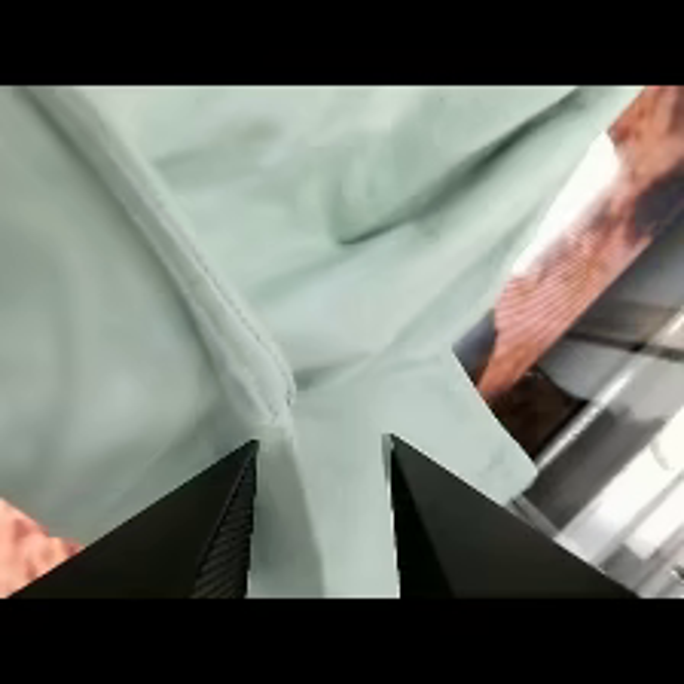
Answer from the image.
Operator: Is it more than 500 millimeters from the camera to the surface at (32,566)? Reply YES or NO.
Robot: NO
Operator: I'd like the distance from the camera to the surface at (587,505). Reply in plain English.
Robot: The range from the camera to the surface at (587,505) is 347 millimeters.
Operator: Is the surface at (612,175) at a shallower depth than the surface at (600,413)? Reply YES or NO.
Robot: YES
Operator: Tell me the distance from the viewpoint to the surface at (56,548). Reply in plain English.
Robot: The camera sees the surface at (56,548) at a depth of 253 millimeters.
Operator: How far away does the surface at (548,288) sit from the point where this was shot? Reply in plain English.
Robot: The surface at (548,288) sits 294 millimeters from the camera.
